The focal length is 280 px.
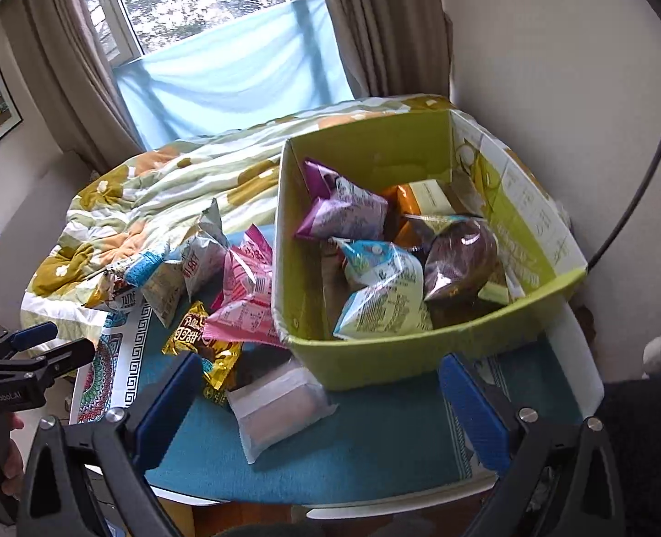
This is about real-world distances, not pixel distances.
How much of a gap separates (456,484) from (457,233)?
0.243 m

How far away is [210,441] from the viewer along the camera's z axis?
250 millimetres

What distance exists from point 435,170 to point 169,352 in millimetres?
462

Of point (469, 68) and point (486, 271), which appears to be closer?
point (486, 271)

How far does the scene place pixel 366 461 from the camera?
0.217 m

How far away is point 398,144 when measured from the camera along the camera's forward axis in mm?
379

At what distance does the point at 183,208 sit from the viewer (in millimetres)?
882

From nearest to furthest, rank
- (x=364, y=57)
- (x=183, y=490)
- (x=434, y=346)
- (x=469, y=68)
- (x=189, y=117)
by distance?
(x=434, y=346) → (x=183, y=490) → (x=469, y=68) → (x=364, y=57) → (x=189, y=117)

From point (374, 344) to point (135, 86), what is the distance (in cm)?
177.0

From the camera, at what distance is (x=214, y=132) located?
1381 millimetres

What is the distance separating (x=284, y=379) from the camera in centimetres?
25.6

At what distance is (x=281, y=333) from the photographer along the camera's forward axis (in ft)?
0.591

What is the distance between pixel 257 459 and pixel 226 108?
5.249 ft

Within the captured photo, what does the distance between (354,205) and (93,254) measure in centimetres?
105.9

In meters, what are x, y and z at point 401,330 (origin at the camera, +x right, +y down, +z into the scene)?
(0.062, 0.054, 0.234)

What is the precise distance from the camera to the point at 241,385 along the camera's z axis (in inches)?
10.88

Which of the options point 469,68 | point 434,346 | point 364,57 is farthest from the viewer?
point 364,57

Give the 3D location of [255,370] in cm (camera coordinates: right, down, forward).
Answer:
(-8.1, 11.0, 28.1)

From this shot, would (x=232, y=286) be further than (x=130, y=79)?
No

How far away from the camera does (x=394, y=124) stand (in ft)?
1.176

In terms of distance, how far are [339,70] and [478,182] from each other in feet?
4.395

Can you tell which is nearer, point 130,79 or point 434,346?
point 434,346

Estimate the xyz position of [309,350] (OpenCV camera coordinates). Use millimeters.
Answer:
(-13, 54, 179)
